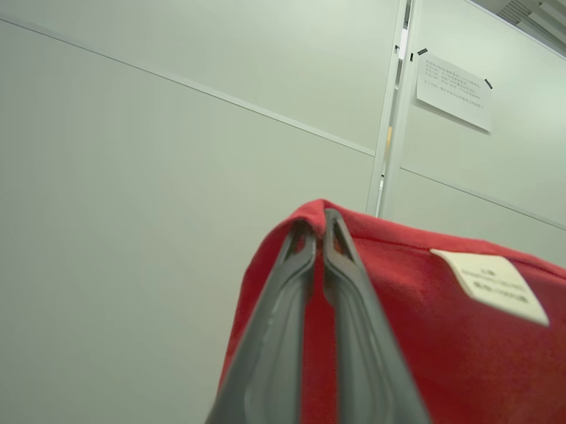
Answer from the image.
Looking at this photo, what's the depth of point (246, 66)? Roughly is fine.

70 cm.

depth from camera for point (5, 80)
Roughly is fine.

56 cm.

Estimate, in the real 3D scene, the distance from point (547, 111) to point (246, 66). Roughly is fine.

113 cm.

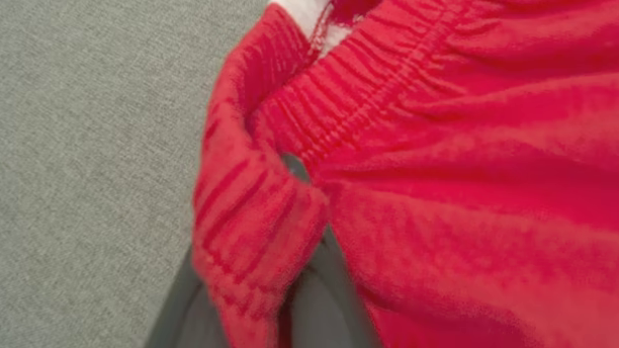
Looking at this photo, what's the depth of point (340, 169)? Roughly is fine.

12 cm.

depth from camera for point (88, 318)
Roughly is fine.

15 cm.

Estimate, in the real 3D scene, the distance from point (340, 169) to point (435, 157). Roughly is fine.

2 cm.

